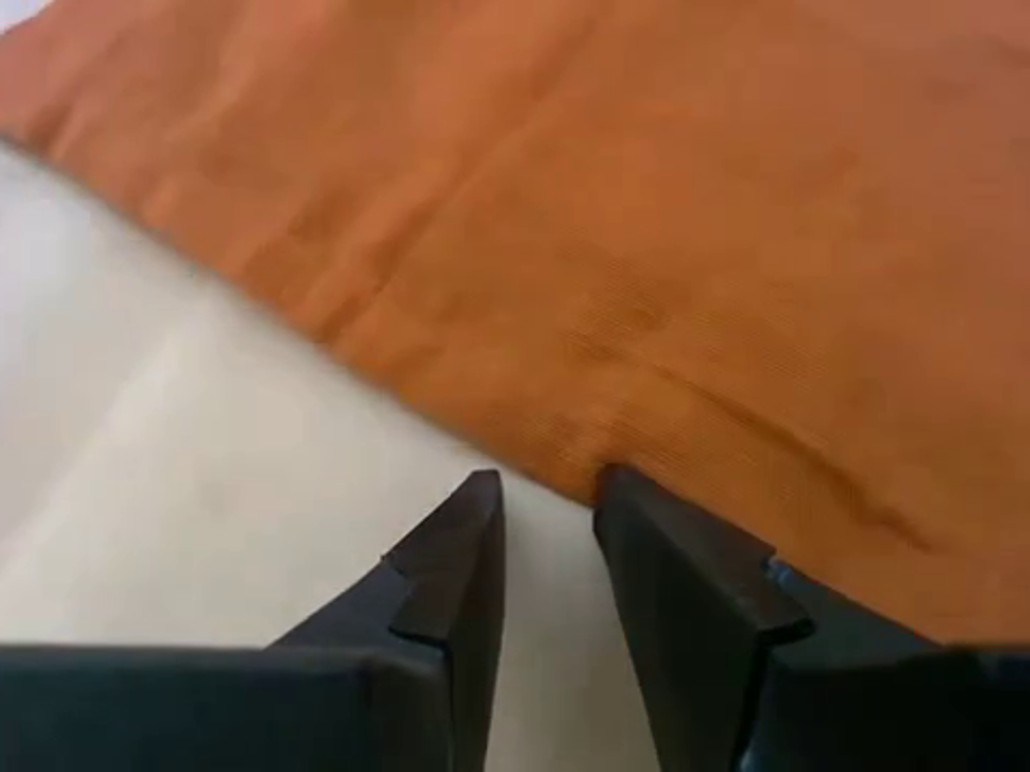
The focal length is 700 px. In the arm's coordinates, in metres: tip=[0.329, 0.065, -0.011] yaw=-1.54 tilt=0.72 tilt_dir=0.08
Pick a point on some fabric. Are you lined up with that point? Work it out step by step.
Fabric: pixel (730, 243)
Going straight down, the gripper lands at: (554, 513)
Gap right in the image ≈ 0.030 m
Gap up in the image ≈ 0.043 m
Image right, in the arm's axes = (cos(yaw), sin(yaw)) = (cos(-1.54), sin(-1.54)) = (0.031, -1.000)
Image up, in the arm's axes = (-sin(yaw), cos(yaw)) = (1.000, 0.031)
Move = gap right * image right + gap up * image up = 0.030 * (0.031, -1.000) + 0.043 * (1.000, 0.031) = (0.044, -0.029) m
Goal = tip + move = (0.329, 0.065) + (0.044, -0.029) = (0.373, 0.036) m
Distance to move = sqrt(0.044^2 + (-0.029)^2) = 0.053 m
Lined up (within 0.02 m)? 0.053 >= 0.02, so no
